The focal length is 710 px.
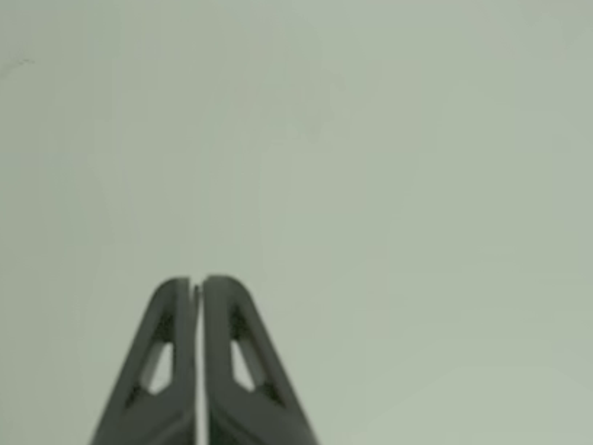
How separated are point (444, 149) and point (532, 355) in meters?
0.255

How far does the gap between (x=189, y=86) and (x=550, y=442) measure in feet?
1.819

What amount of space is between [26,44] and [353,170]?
28.9 centimetres

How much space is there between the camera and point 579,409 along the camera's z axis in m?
0.792

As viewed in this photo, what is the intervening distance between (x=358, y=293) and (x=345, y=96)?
0.194 metres

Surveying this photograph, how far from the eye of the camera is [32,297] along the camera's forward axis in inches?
25.19

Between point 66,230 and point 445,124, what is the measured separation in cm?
33.8

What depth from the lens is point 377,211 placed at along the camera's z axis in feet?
2.129

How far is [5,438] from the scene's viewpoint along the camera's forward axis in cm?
71.8

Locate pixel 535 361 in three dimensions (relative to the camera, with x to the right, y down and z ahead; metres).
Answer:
(0.236, 0.140, 0.755)

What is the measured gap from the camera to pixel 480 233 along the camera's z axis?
0.674 m

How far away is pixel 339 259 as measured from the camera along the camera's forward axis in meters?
0.667

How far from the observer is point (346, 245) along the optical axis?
66.1cm

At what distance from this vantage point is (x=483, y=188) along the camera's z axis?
652 millimetres

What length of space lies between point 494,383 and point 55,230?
0.468 metres

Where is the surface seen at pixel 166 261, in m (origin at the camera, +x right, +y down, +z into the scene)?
(-0.119, 0.035, 0.639)

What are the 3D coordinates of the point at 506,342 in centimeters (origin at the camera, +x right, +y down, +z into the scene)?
(20.3, 11.9, 73.8)

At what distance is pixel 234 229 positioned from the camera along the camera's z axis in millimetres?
637
